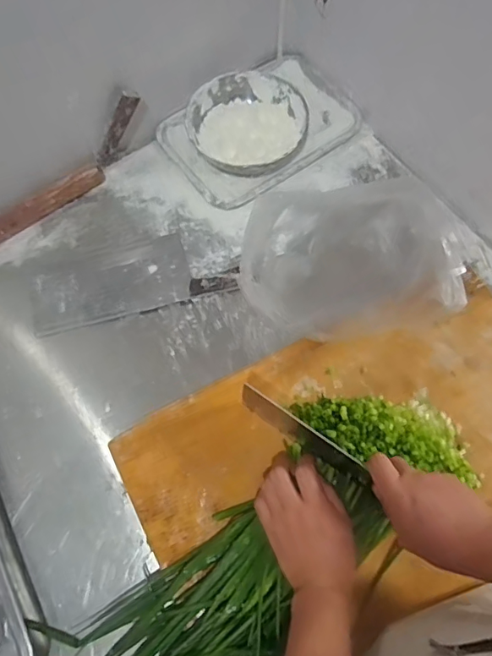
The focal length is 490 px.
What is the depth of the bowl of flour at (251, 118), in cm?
75.5
